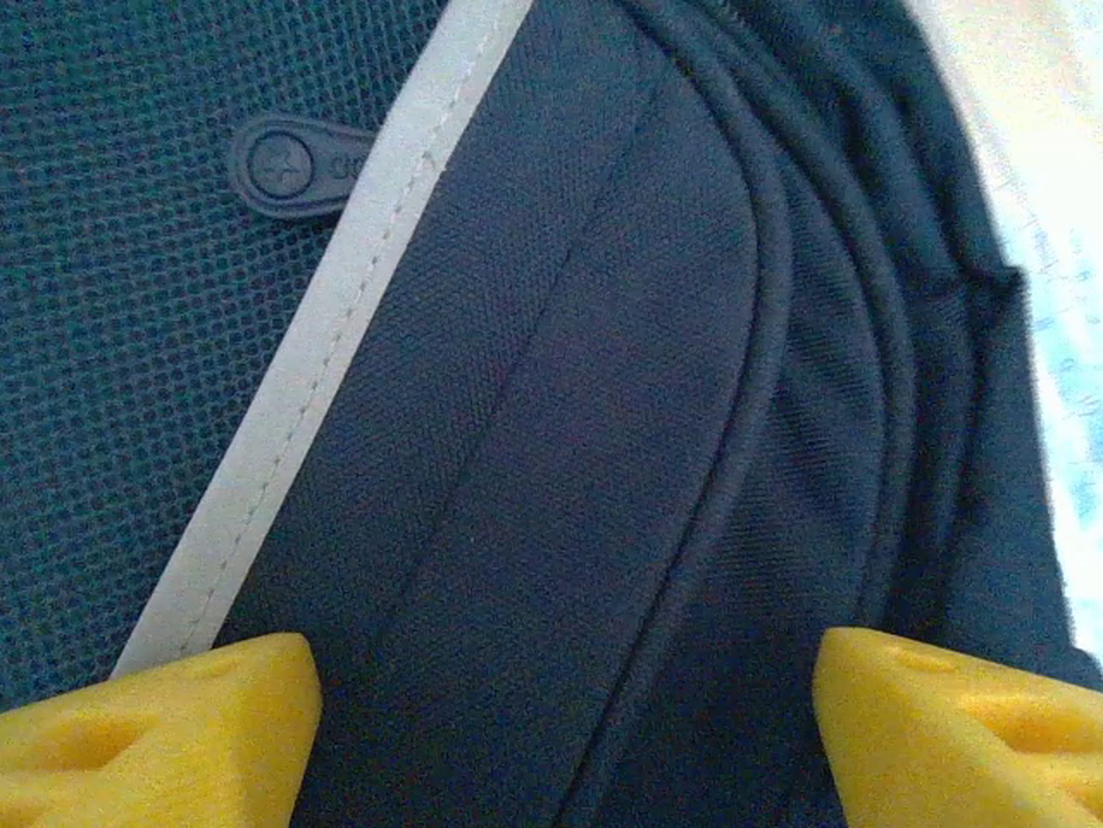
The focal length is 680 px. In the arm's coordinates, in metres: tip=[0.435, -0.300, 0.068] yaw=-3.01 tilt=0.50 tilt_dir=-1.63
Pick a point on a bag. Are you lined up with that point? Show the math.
Bag: pixel (679, 406)
Spot straight below the gripper: (559, 651)
Gap right in the image: about 0.019 m
Gap up in the image: about 0.036 m
Image right, in the arm's axes = (cos(yaw), sin(yaw)) = (cos(-3.01), sin(-3.01)) = (-0.991, -0.131)
Image up, in the arm's axes = (-sin(yaw), cos(yaw)) = (0.131, -0.991)
Move = gap right * image right + gap up * image up = 0.019 * (-0.991, -0.131) + 0.036 * (0.131, -0.991) = (-0.014, -0.038) m
Goal = tip + move = (0.435, -0.300) + (-0.014, -0.038) = (0.421, -0.338) m
Length of the move = sqrt((-0.014)^2 + (-0.038)^2) = 0.040 m
Lined up (within 0.02 m)? 0.040 >= 0.02, so no
